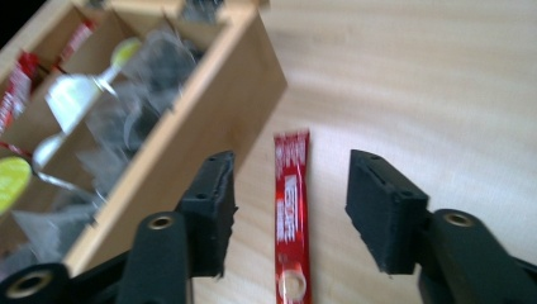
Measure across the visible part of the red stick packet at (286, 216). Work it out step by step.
Physical span ≈ 2.0 cm
Edge pixels: (274, 216), (306, 216)
Span in pixels = 306 - 274 = 32 px
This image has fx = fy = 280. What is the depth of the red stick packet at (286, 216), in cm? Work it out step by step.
Distance = focal length · physical span / span in pixels = 280 · 2.0 / 32 = 17.5 cm
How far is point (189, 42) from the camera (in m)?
0.21
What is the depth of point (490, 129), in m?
0.16
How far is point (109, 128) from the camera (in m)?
0.18
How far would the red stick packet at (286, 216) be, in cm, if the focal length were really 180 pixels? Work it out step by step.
Distance = focal length · physical span / span in pixels = 180 · 2.0 / 32 = 11.2 cm
